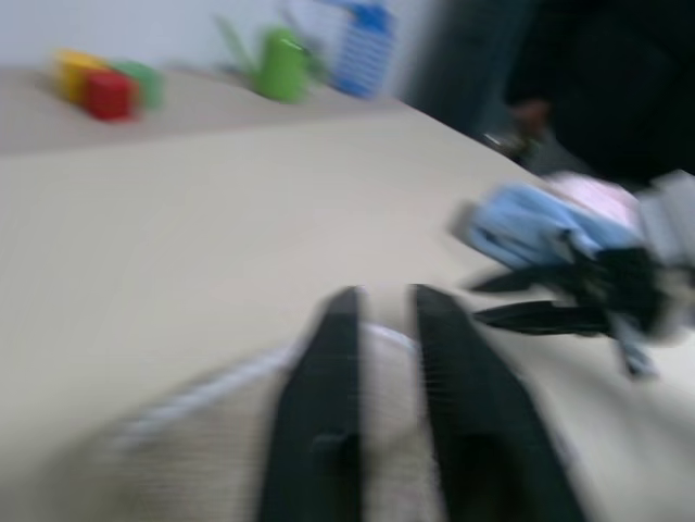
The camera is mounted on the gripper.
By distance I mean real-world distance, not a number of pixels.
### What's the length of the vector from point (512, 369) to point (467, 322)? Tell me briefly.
Around 12 millimeters.

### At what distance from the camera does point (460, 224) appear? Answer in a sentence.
The depth is 468 millimeters.

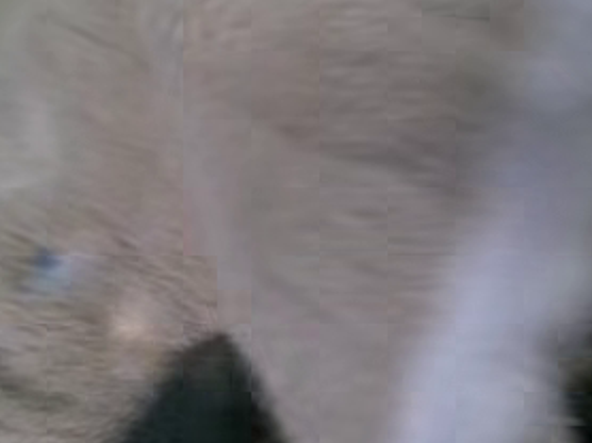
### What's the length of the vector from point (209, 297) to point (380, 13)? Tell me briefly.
Around 37 millimeters.

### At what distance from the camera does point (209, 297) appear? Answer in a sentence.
The depth is 90 millimeters.

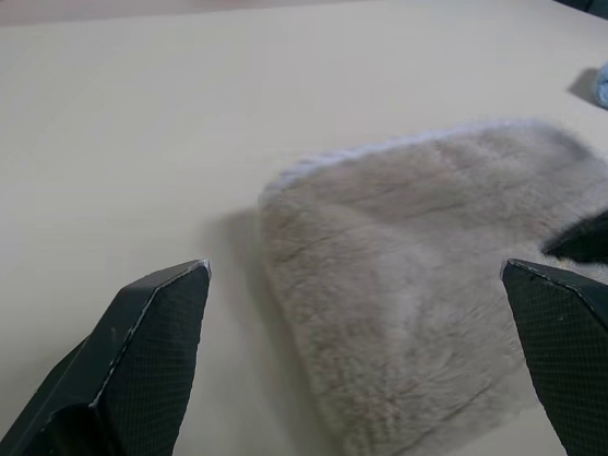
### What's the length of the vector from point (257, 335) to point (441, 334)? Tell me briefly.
Around 62 millimeters.

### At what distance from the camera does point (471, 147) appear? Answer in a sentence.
The depth is 192 millimeters.

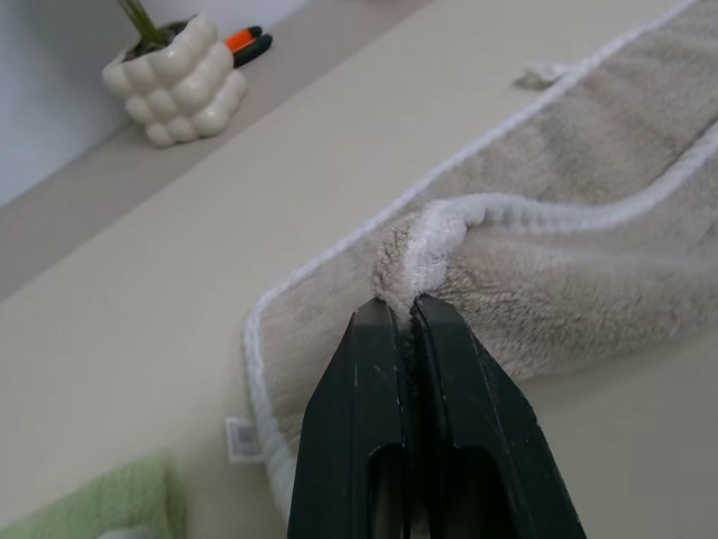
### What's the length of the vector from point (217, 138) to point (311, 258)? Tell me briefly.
Around 213 millimeters.

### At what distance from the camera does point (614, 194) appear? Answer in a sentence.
The depth is 192 millimeters.

